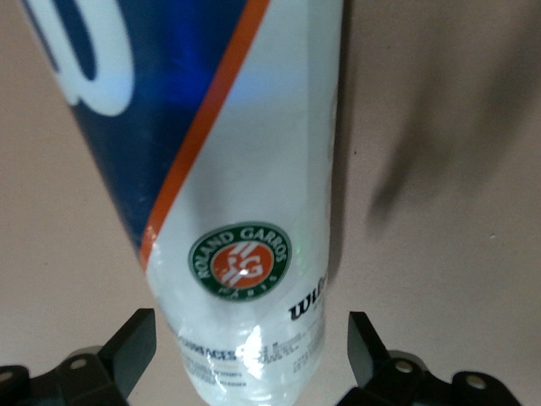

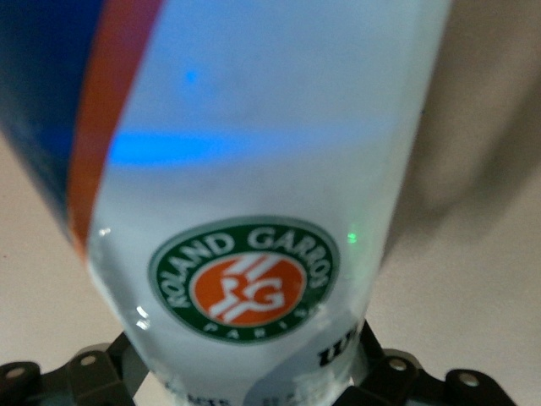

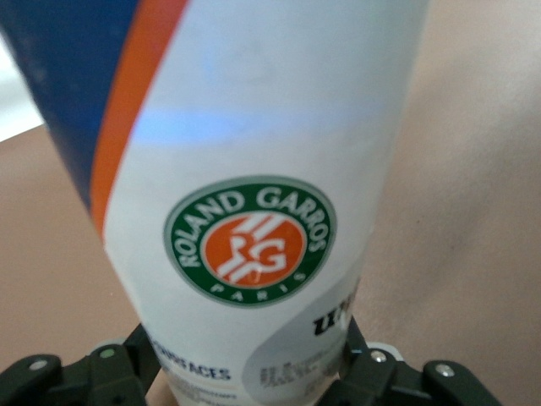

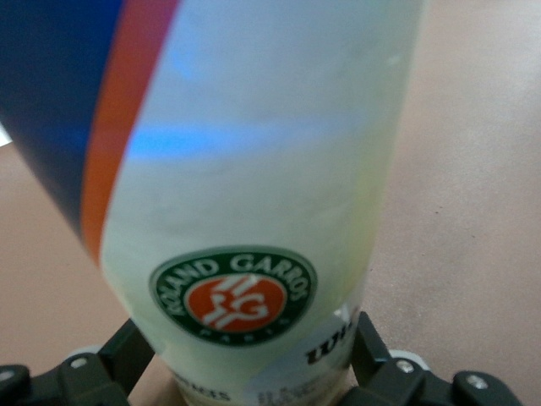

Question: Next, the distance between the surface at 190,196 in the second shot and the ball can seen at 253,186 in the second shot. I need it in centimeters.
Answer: 1.5

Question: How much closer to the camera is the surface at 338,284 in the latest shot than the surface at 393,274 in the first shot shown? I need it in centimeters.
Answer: 9.0

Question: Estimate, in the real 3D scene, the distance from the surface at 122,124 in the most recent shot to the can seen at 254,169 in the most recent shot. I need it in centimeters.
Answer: 2.7

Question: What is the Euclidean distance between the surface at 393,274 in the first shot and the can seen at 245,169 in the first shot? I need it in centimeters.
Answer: 14.2

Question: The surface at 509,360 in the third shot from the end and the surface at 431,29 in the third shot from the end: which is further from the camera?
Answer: surface at 509,360 in the third shot from the end

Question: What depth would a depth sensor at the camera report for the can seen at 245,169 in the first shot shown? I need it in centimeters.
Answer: 7.4

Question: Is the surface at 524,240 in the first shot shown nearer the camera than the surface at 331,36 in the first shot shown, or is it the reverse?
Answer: surface at 331,36 in the first shot shown

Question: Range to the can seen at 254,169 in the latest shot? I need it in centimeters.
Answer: 6.7

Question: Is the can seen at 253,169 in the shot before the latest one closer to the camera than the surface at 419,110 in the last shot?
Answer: yes

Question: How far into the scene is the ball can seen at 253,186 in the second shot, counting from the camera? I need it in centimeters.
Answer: 8.0

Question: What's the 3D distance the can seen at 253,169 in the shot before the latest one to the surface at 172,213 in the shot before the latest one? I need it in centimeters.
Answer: 1.8

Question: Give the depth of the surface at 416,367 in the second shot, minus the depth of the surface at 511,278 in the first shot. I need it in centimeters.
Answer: -7.0

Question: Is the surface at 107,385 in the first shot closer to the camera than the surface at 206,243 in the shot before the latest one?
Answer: no

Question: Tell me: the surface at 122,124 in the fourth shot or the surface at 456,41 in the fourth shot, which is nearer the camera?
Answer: surface at 122,124 in the fourth shot

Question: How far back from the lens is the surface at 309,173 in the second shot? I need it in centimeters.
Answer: 8.7

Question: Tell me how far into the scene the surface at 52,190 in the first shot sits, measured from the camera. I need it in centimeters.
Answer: 17.7

